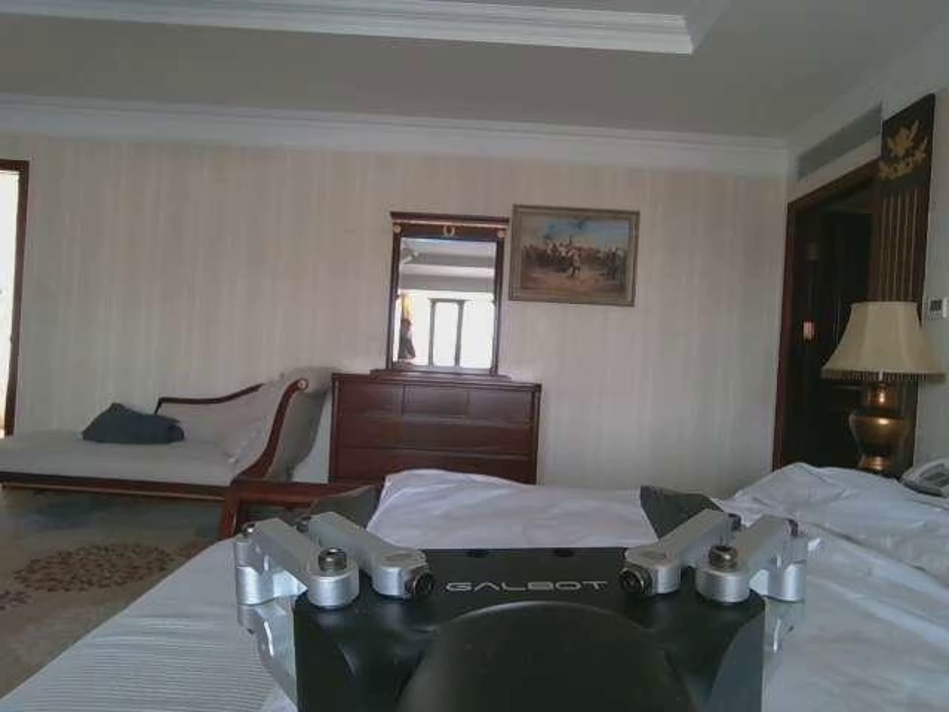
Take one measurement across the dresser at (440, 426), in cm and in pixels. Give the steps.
Physical span ≈ 111.0 cm
Edges: (333, 426), (537, 427)
Apparent span = √((537 - 333)² + (427 - 426)²) = 204 px
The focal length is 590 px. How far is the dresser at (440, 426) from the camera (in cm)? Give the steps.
Distance from the camera = focal length · physical span / apparent span = 590 · 111.0 / 204 = 321.0 cm
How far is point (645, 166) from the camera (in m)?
3.651
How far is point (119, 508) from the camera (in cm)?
328.5
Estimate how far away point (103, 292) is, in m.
3.610
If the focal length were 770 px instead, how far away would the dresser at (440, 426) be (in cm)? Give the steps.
Distance from the camera = focal length · physical span / apparent span = 770 · 111.0 / 204 = 419.0 cm
